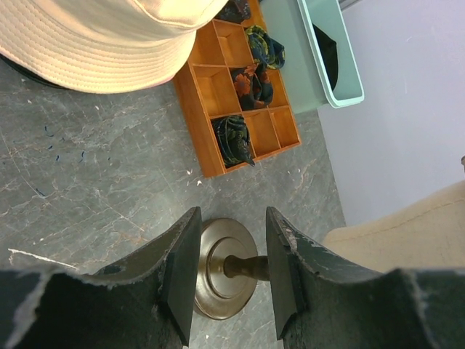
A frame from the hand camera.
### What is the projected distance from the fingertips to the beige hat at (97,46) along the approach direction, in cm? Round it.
Roughly 17 cm ahead of the tips.

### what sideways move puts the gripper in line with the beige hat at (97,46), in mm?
123 mm left to line up with the beige hat at (97,46).

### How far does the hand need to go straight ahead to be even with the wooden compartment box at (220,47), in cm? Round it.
It's 40 cm.

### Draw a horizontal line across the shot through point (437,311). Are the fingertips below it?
No.

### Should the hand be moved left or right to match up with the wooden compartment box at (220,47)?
Looks like left.

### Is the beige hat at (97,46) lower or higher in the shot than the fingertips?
In the shot, the beige hat at (97,46) appears higher than the fingertips.

